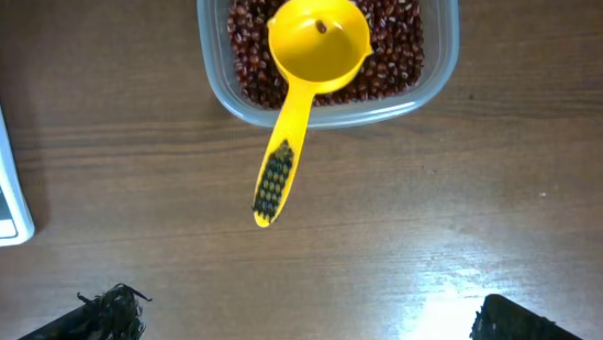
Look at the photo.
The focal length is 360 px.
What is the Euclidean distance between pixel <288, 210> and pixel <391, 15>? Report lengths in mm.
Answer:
174 millimetres.
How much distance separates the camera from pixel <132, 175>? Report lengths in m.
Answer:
0.316 metres.
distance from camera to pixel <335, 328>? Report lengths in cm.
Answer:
32.3 centimetres.
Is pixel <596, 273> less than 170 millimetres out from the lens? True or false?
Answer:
False.
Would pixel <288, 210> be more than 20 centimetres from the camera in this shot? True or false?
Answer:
True.
